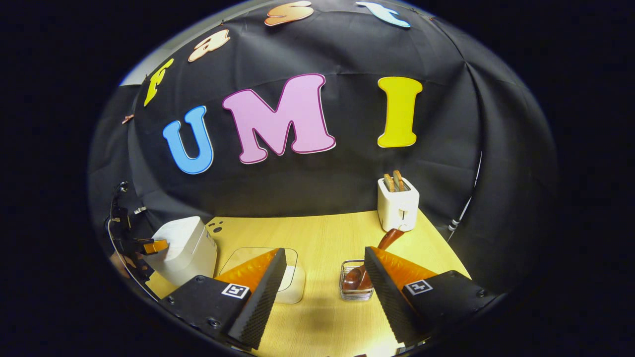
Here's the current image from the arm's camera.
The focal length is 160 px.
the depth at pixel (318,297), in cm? 30.7
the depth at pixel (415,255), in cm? 37.5
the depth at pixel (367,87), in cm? 41.1
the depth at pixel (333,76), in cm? 39.8
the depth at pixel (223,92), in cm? 40.3
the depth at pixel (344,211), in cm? 69.3
